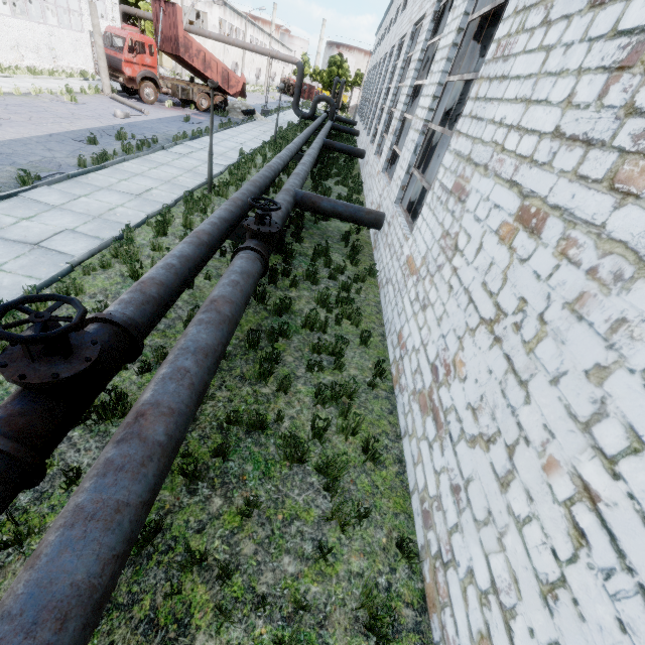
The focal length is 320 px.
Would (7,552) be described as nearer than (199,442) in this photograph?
Yes

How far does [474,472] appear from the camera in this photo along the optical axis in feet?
10.4

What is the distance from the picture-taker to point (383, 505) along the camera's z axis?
4.16 meters

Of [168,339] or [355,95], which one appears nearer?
[168,339]

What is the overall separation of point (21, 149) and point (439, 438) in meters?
15.1

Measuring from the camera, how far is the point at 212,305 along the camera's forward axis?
4.48 metres

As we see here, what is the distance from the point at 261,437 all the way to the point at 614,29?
5548mm

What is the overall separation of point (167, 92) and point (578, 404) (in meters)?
30.4

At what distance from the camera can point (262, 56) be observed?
2830 inches

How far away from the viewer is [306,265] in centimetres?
897

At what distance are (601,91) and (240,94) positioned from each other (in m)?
32.4

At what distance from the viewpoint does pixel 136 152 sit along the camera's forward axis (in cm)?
1339

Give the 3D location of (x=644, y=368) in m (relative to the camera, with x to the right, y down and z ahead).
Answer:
(1.89, 0.27, 1.89)

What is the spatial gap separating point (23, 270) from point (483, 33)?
11.2 m

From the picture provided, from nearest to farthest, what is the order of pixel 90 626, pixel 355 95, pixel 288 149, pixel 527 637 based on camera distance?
pixel 90 626 < pixel 527 637 < pixel 288 149 < pixel 355 95

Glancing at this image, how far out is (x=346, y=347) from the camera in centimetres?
652

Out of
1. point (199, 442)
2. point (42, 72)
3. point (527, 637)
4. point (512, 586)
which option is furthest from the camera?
point (42, 72)

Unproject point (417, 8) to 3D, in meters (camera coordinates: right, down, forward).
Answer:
(4.04, -13.30, 13.66)

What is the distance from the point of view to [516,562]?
96.6 inches

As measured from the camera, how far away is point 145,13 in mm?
29172

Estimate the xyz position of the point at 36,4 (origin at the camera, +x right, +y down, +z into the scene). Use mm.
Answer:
(-33832, -37650, 38188)

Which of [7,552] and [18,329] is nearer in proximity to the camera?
[7,552]

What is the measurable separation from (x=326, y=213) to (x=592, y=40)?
25.4 feet
